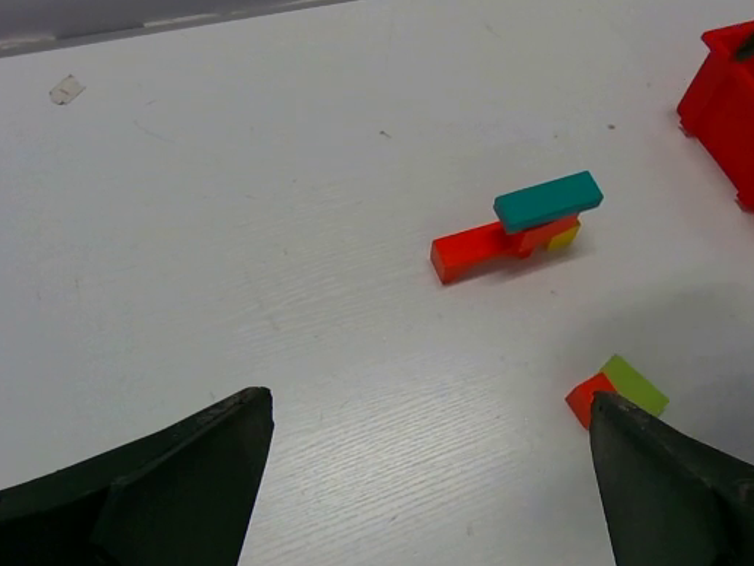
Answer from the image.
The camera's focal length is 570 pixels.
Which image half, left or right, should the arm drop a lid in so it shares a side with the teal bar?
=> right
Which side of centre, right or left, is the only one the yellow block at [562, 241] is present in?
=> right
